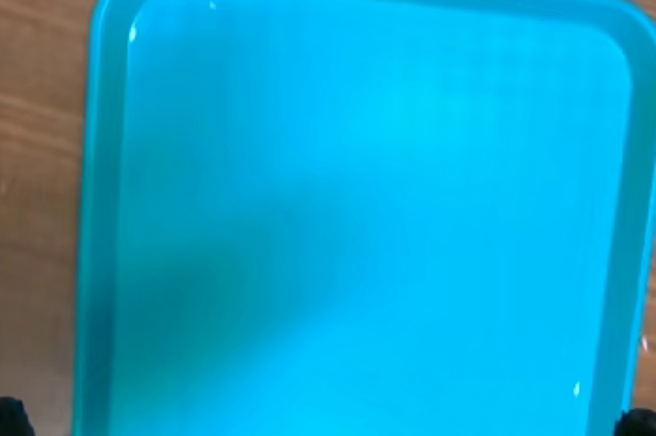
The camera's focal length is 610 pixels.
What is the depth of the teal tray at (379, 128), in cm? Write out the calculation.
Real size: about 30.2 cm
Opposite edges: (81, 244), (644, 275)
Apparent size = sqrt((644 - 81)^2 + (275 - 244)^2) = 564 px
Distance = focal length * real size / apparent size = 610 * 30.2 / 564 = 32.7 cm
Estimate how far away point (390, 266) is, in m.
0.33
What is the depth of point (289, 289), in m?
0.33
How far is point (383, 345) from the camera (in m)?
0.34
